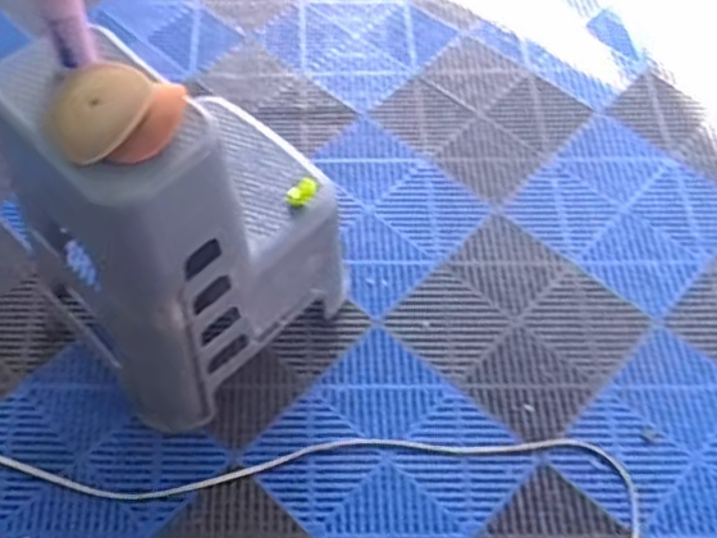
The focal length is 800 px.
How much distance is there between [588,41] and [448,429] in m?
1.10

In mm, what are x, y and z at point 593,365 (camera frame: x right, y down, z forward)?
(450, 186, 1610)

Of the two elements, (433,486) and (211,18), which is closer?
(433,486)

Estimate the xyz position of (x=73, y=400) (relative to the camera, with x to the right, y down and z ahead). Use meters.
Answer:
(-0.541, 0.250, 1.473)

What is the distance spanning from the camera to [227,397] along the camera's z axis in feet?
4.90

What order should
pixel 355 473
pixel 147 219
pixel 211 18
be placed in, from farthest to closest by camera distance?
pixel 211 18 > pixel 355 473 > pixel 147 219

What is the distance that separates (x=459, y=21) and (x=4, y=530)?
155.8 cm

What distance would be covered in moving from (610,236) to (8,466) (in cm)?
129.2

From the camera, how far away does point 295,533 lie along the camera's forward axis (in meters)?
1.38

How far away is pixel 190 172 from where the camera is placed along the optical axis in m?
1.02

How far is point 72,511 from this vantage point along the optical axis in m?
1.37

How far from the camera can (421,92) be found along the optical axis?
1.94 metres

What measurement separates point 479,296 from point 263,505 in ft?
2.00

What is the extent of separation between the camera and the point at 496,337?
5.337 ft

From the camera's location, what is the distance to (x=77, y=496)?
138.5cm

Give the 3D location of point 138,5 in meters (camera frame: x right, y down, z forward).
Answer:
(-0.578, -0.695, 2.044)

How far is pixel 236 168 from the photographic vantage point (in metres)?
1.38

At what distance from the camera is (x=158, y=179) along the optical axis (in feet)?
3.23

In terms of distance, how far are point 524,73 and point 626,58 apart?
0.819 ft

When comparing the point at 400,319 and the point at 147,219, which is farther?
the point at 400,319

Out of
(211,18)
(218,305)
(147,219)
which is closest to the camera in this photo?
(147,219)

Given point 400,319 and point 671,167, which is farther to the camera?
point 671,167

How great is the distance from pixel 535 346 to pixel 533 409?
140mm
